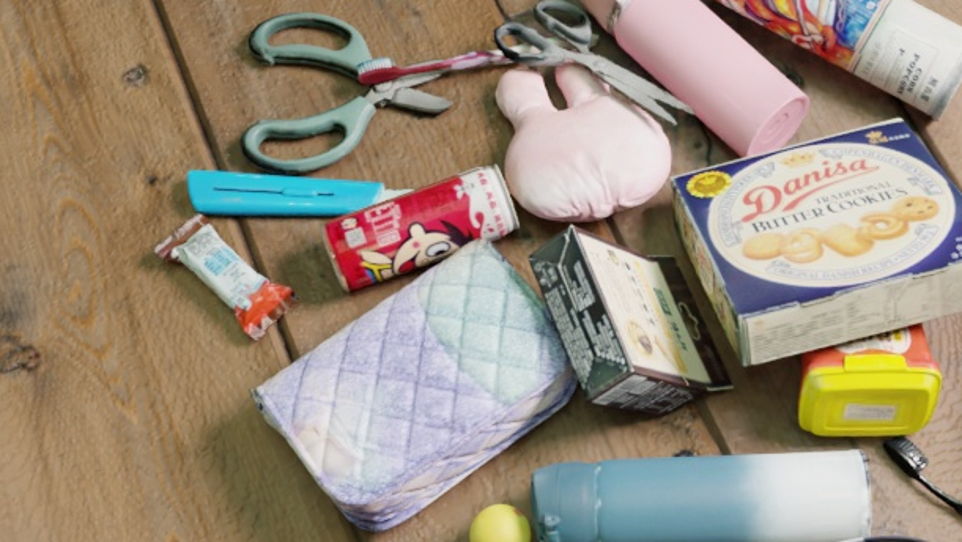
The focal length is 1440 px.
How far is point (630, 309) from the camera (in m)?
0.95
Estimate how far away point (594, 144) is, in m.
1.03
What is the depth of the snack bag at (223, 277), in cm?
103.3
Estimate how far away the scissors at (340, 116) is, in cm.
110.5
